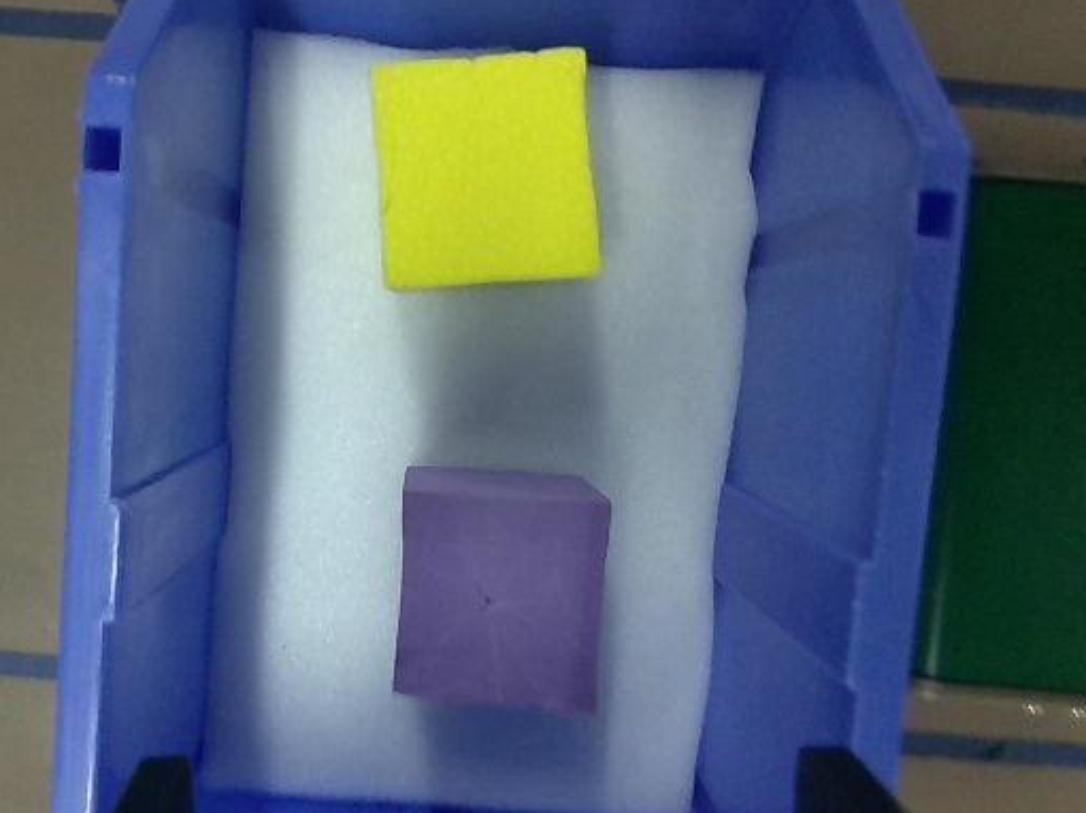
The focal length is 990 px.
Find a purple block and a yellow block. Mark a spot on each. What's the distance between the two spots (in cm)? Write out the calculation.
Purple block: pixel (501, 588), depth ≈ 27.5 cm
Yellow block: pixel (488, 167), depth ≈ 26.6 cm
Offset in the image plane ≈ 11.6 cm
Depth offset = 27.5 - 26.6 = 0.9 cm
Total distance = √(offset in the image plane² + depth offset²) = √(11.6² + 0.9²) = 11.6 cm
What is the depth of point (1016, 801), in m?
0.367
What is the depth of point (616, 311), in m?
0.329
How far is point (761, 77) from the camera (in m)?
0.323
